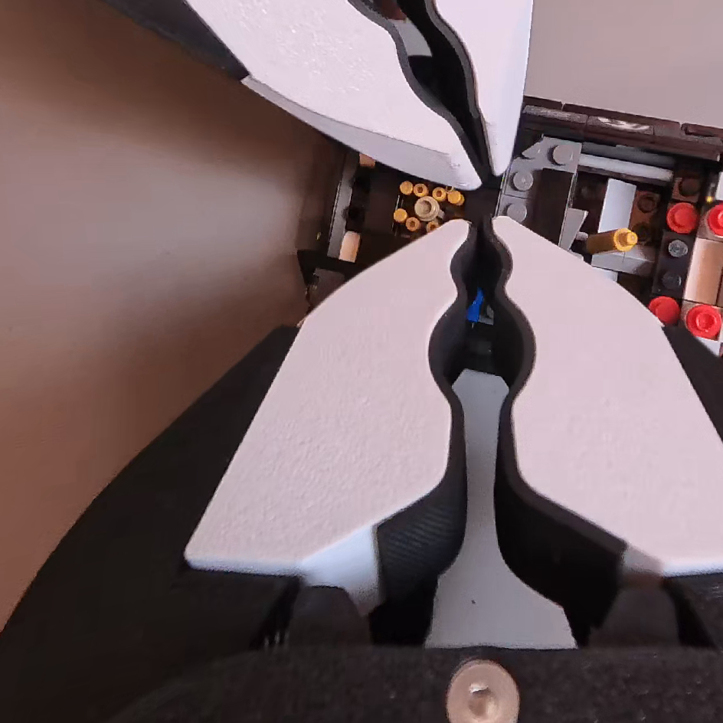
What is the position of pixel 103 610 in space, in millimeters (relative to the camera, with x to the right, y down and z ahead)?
(-23, 23, 70)

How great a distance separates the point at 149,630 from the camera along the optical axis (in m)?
0.07

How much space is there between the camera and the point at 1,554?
0.23 meters

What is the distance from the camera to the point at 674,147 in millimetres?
127

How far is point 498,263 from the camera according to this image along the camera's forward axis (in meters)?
0.11

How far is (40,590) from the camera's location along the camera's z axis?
0.240ft

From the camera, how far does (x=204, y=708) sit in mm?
57

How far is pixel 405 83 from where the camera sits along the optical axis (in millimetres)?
109

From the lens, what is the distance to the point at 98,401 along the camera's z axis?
8.38 inches

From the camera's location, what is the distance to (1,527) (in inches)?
8.97
